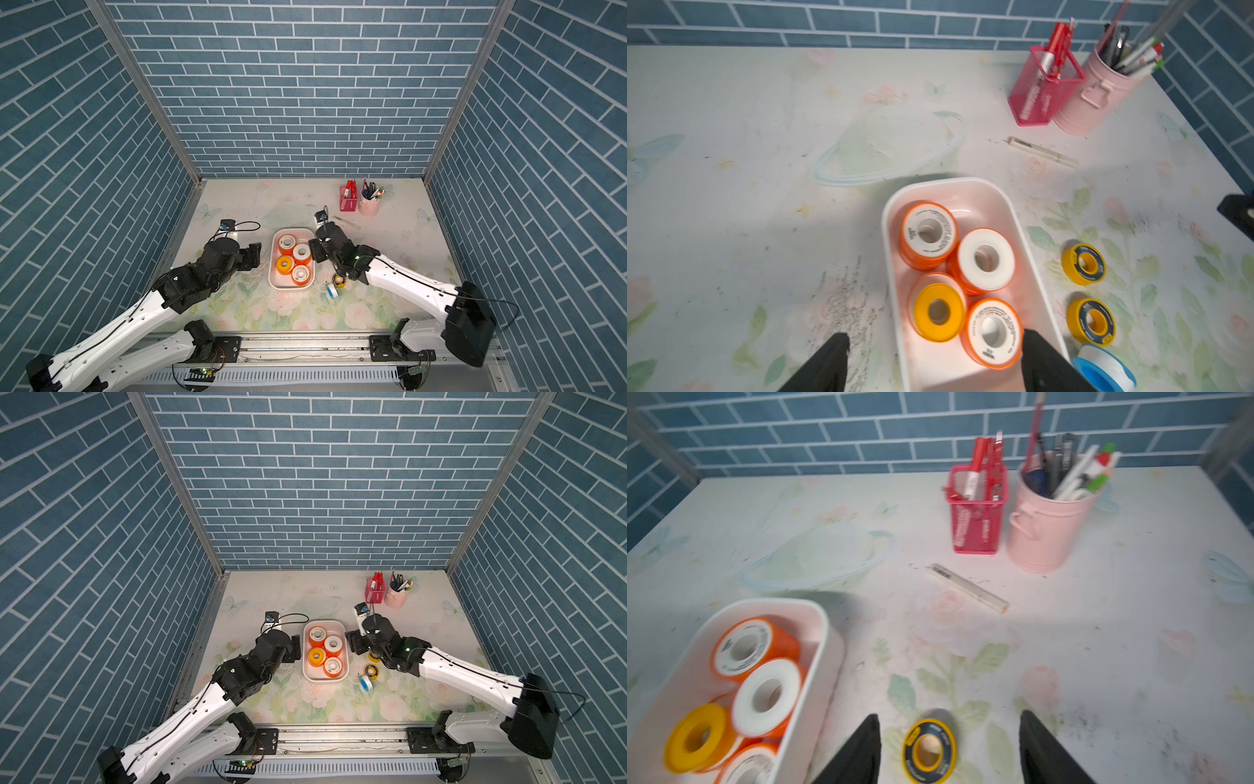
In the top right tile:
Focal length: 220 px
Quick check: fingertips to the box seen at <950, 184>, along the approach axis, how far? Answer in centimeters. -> 20.7 cm along the approach axis.
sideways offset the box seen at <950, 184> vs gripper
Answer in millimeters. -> That's 21 mm to the right.
